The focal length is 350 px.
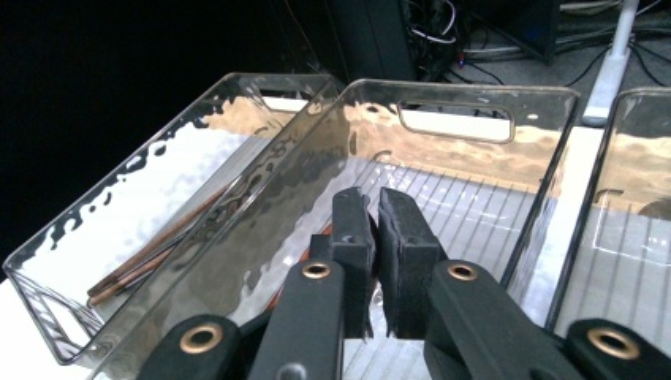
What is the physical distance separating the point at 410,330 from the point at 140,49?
3.417 feet

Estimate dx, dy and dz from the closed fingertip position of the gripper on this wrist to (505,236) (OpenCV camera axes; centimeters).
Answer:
(10.0, 2.3, 10.6)

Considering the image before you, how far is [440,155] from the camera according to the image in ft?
0.89

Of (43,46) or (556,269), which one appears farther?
(43,46)

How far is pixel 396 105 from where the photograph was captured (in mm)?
263

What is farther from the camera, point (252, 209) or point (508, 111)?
point (252, 209)

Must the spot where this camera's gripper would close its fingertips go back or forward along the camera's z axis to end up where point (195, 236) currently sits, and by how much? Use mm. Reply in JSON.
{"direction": "forward", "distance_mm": 107}

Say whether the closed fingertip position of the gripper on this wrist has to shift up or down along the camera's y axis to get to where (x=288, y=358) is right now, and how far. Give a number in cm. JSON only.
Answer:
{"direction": "down", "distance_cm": 1.7}

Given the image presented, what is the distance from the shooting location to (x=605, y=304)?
177 mm

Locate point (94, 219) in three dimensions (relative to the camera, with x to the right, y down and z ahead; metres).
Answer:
(-0.216, 0.026, 0.306)

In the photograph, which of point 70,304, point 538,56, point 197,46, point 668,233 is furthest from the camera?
point 538,56

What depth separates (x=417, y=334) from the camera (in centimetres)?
7.9

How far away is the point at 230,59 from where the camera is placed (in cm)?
114.7

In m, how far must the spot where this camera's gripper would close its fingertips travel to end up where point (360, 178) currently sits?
0.19

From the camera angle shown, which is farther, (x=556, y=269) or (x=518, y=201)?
(x=518, y=201)

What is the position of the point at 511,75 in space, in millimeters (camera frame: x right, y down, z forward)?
(709, -461, 1372)

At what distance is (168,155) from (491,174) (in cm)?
29.8

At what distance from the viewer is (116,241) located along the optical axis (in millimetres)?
325

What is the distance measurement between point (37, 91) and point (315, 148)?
30.81 inches

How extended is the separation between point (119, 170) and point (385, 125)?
24.3cm

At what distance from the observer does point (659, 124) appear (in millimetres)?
176

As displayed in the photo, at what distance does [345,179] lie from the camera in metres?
0.30

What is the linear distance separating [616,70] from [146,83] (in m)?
1.48

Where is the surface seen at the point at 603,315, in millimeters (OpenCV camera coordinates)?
(137, 64, 174)

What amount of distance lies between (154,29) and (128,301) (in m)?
0.95

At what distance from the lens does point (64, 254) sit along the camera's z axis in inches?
11.55

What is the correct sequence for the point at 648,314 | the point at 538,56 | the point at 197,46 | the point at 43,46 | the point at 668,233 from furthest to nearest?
the point at 538,56 > the point at 197,46 > the point at 43,46 > the point at 668,233 > the point at 648,314
